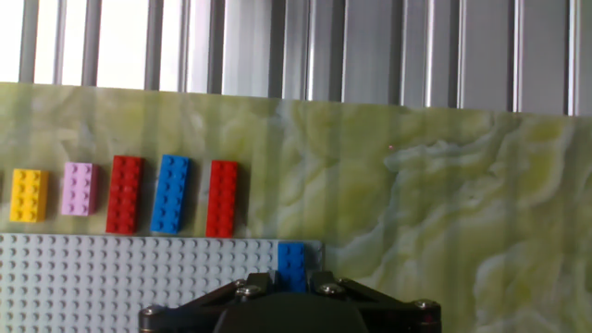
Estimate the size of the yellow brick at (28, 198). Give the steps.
Actual size ≈ 3.0 cm
Endpoints: (27, 221), (30, 170)
Apparent size = √((30 - 27)² + (221 - 170)²) = 51 px
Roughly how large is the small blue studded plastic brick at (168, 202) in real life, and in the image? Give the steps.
Actual size ≈ 4.7 cm
Endpoints: (164, 232), (176, 156)
Apparent size = √((176 - 164)² + (232 - 156)²) = 77 px
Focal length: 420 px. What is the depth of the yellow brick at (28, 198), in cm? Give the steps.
Depth = focal length · actual size / apparent size = 420 · 3.0 / 51 = 24.7 cm
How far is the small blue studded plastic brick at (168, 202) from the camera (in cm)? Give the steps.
Depth = focal length · actual size / apparent size = 420 · 4.7 / 77 = 25.6 cm
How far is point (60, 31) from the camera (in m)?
0.27
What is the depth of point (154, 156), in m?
0.27
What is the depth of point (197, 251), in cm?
26.5
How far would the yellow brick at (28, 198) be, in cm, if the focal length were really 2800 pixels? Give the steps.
Depth = focal length · actual size / apparent size = 2800 · 3.0 / 51 = 164.7 cm
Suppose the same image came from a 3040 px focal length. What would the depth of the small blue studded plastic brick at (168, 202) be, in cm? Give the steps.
Depth = focal length · actual size / apparent size = 3040 · 4.7 / 77 = 185.6 cm
